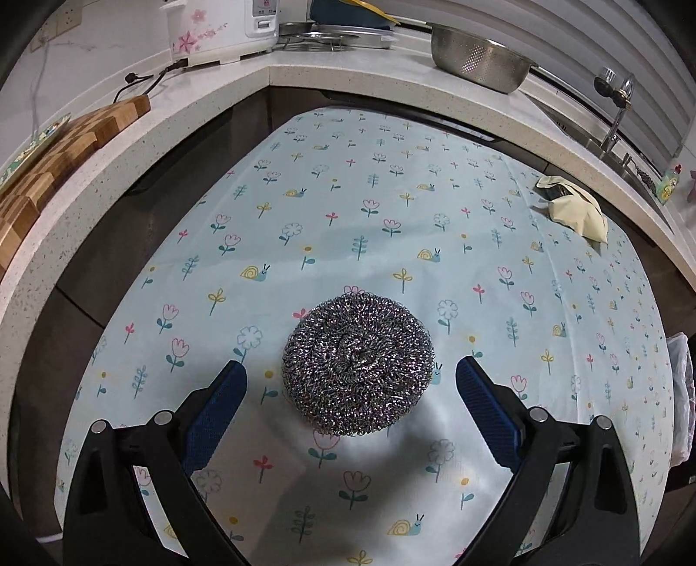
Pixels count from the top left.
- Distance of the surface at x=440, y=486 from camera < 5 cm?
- No.
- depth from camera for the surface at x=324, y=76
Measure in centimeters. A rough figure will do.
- About 33 cm from the camera.
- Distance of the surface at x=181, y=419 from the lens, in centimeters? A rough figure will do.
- About 7 cm from the camera.
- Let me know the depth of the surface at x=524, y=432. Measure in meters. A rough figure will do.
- Close to 0.06 m.
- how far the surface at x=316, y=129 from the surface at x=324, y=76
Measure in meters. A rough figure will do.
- 0.11 m
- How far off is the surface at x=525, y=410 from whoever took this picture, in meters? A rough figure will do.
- Somewhere near 0.07 m.
